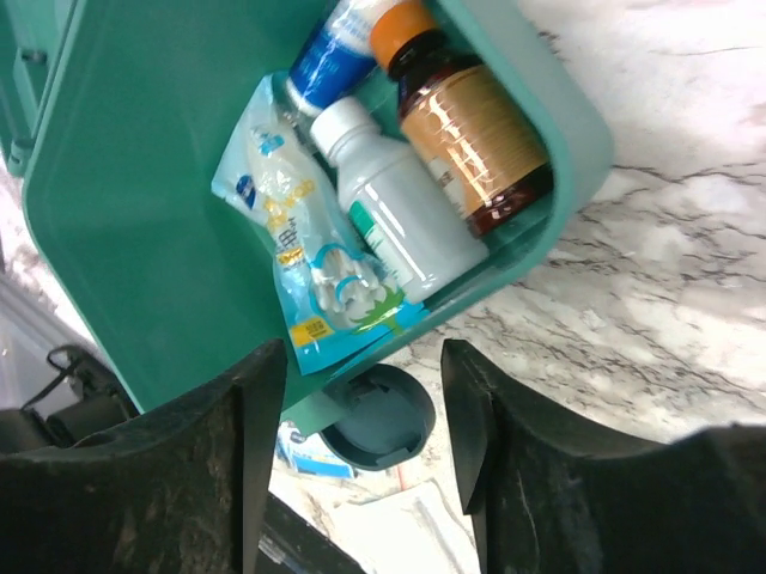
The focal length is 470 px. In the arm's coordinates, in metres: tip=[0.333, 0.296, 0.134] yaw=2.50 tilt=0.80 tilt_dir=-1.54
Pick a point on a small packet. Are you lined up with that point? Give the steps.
Small packet: at (341, 301)
Spot straight below the gripper: (466, 284)
Gap right in the image: about -0.068 m
Gap up in the image: about -0.018 m
Image right, in the arm's axes = (cos(yaw), sin(yaw)) = (cos(2.50), sin(2.50)) = (-0.801, 0.598)
Image up, in the arm's axes = (-sin(yaw), cos(yaw)) = (-0.598, -0.801)
Move = gap right * image right + gap up * image up = -0.068 * (-0.801, 0.598) + (-0.018) * (-0.598, -0.801) = (0.065, -0.026) m
New position = tip + move = (0.333, 0.296) + (0.065, -0.026) = (0.398, 0.270) m
Length of the move = sqrt(0.065^2 + (-0.026)^2) = 0.070 m
Lined up (within 0.02 m)? 0.070 >= 0.02, so no
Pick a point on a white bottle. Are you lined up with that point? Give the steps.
White bottle: at (395, 203)
Spot straight below the gripper: (466, 284)
Gap right in the image: about -0.028 m
Gap up in the image: about 0.038 m
Image right, in the arm's axes = (cos(yaw), sin(yaw)) = (cos(2.50), sin(2.50)) = (-0.801, 0.598)
Image up, in the arm's axes = (-sin(yaw), cos(yaw)) = (-0.598, -0.801)
Move = gap right * image right + gap up * image up = -0.028 * (-0.801, 0.598) + 0.038 * (-0.598, -0.801) = (0.000, -0.047) m
New position = tip + move = (0.333, 0.296) + (0.000, -0.047) = (0.333, 0.249) m
Length of the move = sqrt(0.000^2 + (-0.047)^2) = 0.047 m
Lined up (within 0.02 m)? 0.047 >= 0.02, so no
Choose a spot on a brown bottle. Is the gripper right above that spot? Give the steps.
Brown bottle: at (469, 132)
Spot straight below the gripper: (466, 284)
Gap right in the image: about 0.006 m
Gap up in the image: about 0.067 m
Image right, in the arm's axes = (cos(yaw), sin(yaw)) = (cos(2.50), sin(2.50)) = (-0.801, 0.598)
Image up, in the arm's axes = (-sin(yaw), cos(yaw)) = (-0.598, -0.801)
Move = gap right * image right + gap up * image up = 0.006 * (-0.801, 0.598) + 0.067 * (-0.598, -0.801) = (-0.045, -0.050) m
New position = tip + move = (0.333, 0.296) + (-0.045, -0.050) = (0.288, 0.246) m
Length of the move = sqrt((-0.045)^2 + (-0.050)^2) = 0.067 m
Lined up (within 0.02 m)? 0.067 >= 0.02, so no
